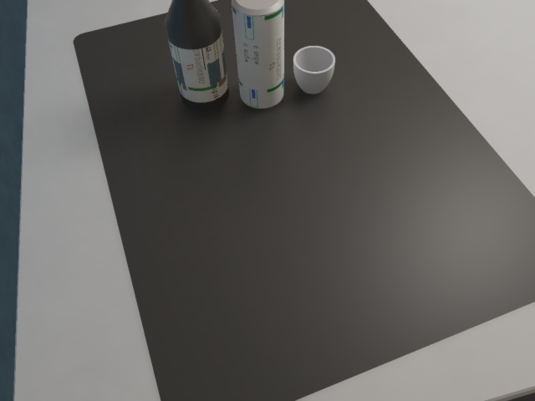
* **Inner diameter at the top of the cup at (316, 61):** 44 millimeters
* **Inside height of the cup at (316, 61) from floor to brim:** 35 millimeters
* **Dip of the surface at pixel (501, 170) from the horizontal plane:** 0 deg
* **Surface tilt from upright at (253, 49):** 0 deg
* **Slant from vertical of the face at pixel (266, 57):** 0 deg
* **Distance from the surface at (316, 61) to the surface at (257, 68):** 103 millimeters
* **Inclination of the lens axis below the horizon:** 56 deg
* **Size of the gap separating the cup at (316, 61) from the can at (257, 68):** 13 millimeters
